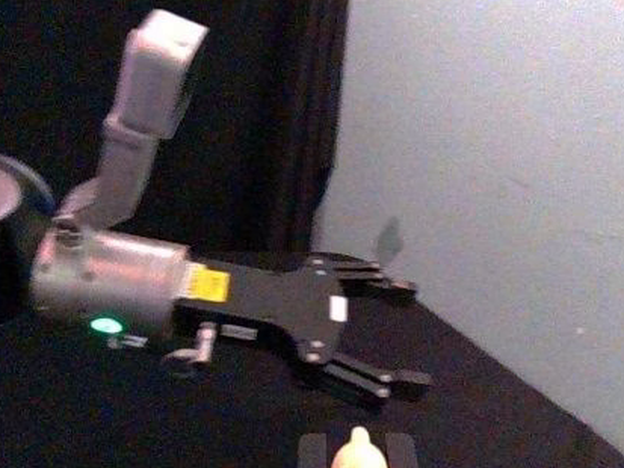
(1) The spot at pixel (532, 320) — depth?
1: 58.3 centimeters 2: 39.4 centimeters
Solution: 1: 58.3 centimeters
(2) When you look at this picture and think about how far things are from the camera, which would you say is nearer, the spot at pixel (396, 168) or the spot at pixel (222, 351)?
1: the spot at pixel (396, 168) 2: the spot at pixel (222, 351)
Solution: 2: the spot at pixel (222, 351)
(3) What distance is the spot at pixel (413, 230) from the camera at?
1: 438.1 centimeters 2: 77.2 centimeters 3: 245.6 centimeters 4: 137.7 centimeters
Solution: 2: 77.2 centimeters
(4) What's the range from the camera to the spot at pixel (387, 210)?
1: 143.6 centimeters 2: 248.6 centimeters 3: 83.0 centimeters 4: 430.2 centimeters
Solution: 3: 83.0 centimeters
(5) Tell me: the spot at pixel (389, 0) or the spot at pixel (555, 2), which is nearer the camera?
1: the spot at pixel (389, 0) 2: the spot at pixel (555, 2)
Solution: 2: the spot at pixel (555, 2)
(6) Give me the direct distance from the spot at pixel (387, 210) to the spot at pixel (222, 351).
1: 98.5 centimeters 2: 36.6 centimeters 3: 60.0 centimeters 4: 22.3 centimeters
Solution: 2: 36.6 centimeters
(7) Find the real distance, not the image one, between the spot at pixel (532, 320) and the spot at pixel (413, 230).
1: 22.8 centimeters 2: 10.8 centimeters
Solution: 1: 22.8 centimeters
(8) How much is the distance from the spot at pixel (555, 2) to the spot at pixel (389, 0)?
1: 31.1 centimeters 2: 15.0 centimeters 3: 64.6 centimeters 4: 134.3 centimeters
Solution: 1: 31.1 centimeters
